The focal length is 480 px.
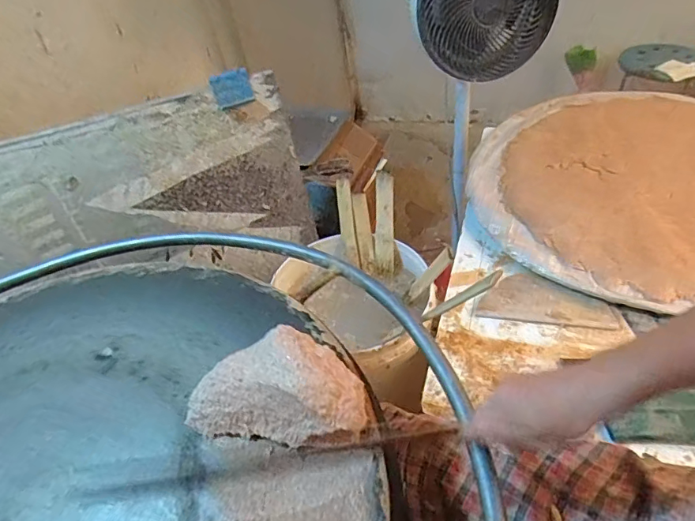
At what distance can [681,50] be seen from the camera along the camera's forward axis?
180.5cm

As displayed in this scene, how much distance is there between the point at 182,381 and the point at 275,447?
0.14 m

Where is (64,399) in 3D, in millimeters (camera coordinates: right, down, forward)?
(-290, 143, 515)

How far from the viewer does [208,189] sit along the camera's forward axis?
37.12 inches

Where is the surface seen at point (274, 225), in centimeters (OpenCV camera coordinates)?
(-15.2, -7.4, 102.7)

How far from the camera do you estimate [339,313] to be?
2.826 ft

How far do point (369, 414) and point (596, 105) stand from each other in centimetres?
98.3

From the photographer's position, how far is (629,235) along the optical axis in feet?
2.58

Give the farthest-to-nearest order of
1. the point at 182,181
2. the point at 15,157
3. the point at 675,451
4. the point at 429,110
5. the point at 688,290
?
the point at 429,110 → the point at 182,181 → the point at 15,157 → the point at 688,290 → the point at 675,451

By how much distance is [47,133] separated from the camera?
805mm

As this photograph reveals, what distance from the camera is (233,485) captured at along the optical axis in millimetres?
423

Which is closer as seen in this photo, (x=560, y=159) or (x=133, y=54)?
(x=560, y=159)

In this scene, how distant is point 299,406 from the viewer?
0.42 metres

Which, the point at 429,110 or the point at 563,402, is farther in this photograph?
the point at 429,110

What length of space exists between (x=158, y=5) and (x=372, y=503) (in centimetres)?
130.5

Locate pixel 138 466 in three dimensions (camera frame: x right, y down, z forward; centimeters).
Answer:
(-18.8, 18.6, 44.8)

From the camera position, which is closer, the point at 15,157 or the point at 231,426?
the point at 231,426

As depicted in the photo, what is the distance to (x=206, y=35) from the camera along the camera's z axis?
54.44 inches

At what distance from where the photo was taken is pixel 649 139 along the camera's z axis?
96.0 centimetres

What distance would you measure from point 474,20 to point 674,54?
1352 millimetres

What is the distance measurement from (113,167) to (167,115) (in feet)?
0.42

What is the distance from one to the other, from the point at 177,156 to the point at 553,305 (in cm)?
70.1

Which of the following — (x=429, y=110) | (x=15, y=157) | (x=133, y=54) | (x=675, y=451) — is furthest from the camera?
(x=429, y=110)
